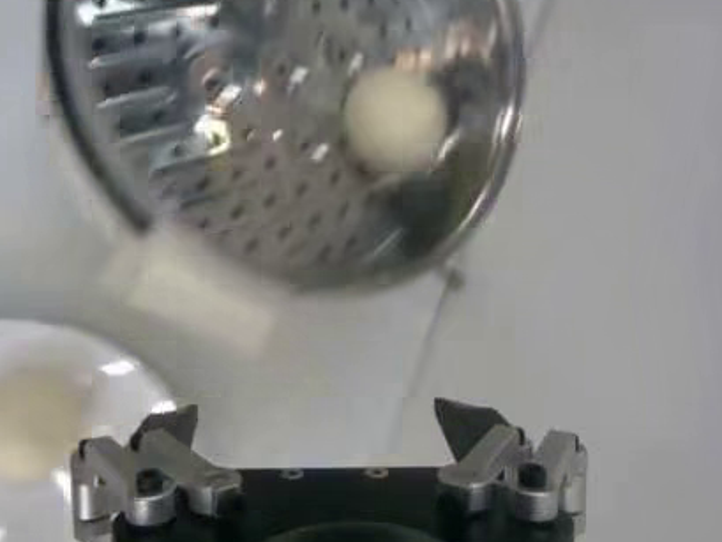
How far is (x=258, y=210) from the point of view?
14.53 inches

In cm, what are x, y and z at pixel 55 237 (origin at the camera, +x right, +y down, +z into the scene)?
(-23.8, -2.6, 42.9)

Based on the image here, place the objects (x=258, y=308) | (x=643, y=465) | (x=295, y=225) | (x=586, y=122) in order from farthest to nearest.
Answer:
(x=586, y=122)
(x=643, y=465)
(x=295, y=225)
(x=258, y=308)

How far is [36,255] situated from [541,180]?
0.502m

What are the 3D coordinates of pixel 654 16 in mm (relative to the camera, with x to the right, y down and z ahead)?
(302, -264, 643)

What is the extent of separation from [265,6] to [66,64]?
0.142 m

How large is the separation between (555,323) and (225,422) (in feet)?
1.016

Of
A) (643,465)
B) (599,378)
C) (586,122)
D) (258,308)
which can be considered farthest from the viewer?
(586,122)

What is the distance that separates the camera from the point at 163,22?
33.6 centimetres

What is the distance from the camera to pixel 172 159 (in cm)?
33.7

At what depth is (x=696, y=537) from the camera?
39.4 centimetres

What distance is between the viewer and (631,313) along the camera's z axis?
50.6 cm

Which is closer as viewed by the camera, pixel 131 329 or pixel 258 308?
pixel 258 308

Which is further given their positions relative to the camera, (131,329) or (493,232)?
(493,232)

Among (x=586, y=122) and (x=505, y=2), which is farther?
(x=586, y=122)

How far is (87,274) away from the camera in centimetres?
44.1

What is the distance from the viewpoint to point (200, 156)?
0.348m

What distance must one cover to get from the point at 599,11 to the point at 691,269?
37.1cm

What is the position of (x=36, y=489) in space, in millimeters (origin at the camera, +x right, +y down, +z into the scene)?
(-246, 166, 411)

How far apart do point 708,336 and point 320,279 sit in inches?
11.84

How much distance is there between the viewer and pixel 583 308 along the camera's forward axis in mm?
538

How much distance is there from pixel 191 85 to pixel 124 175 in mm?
75

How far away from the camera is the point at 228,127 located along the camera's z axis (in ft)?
1.183
